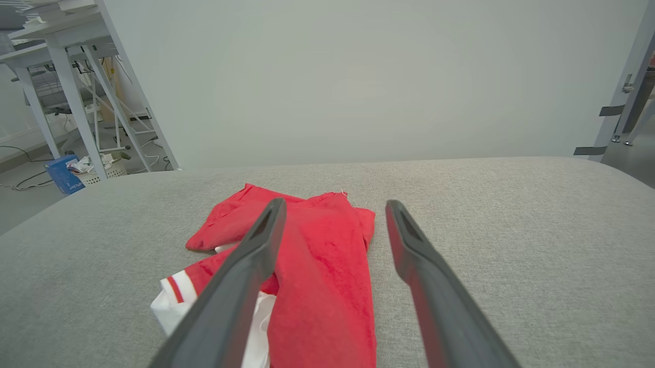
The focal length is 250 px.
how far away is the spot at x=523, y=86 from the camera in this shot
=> 20.2 inches
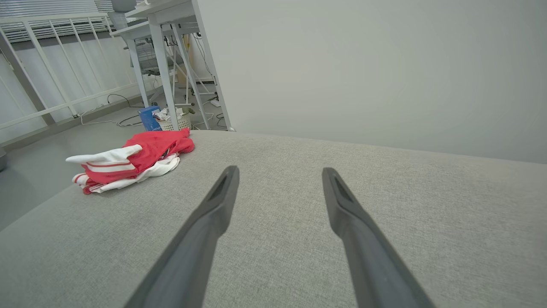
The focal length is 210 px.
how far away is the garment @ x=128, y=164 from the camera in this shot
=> 14.0 inches
